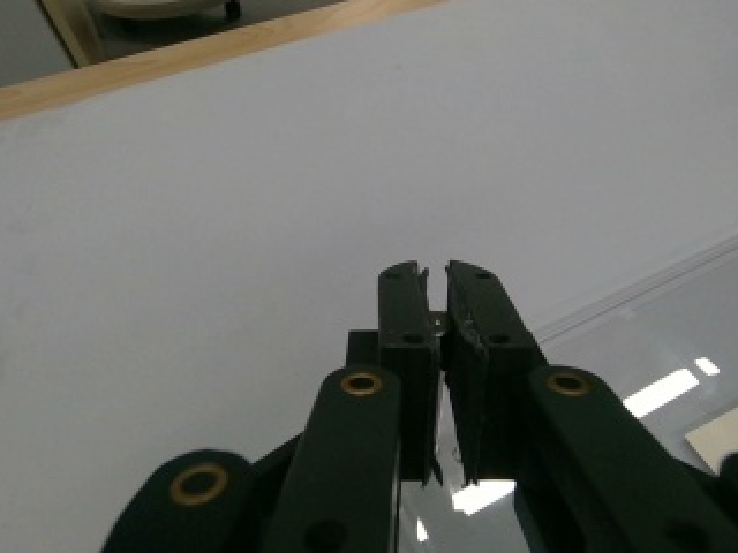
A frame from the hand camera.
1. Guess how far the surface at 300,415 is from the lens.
approx. 6.2 inches
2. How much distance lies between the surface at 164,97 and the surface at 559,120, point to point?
approx. 8.1 inches
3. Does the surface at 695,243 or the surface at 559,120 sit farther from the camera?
the surface at 559,120
